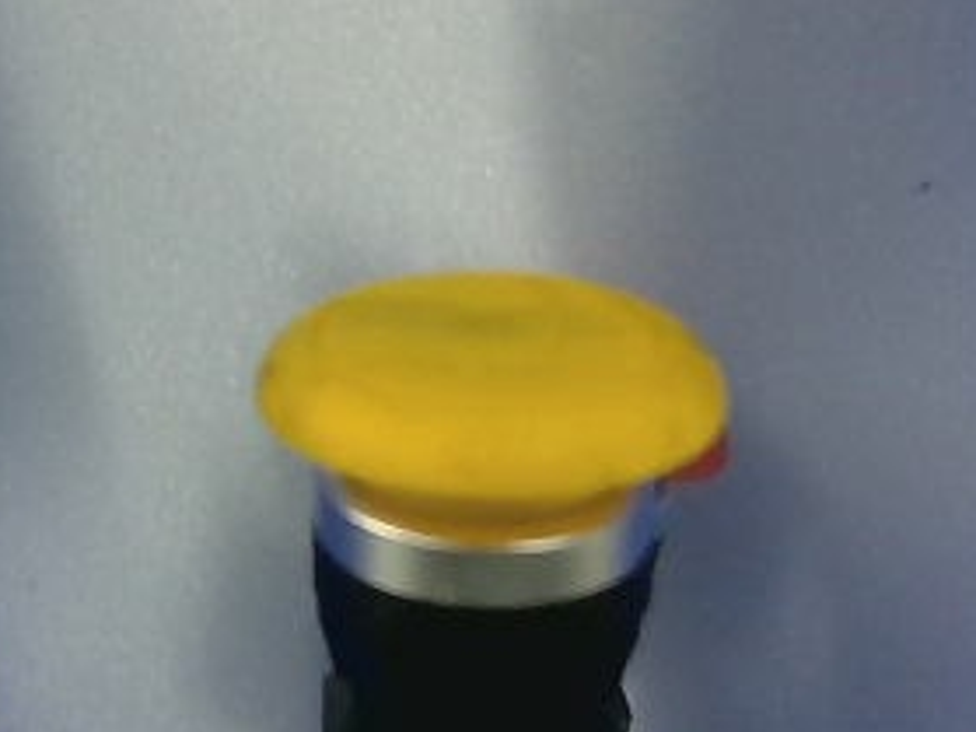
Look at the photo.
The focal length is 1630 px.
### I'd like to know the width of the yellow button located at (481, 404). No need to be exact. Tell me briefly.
0.04 m, roughly.

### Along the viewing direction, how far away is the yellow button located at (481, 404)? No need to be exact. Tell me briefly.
I'd estimate 0.14 m.

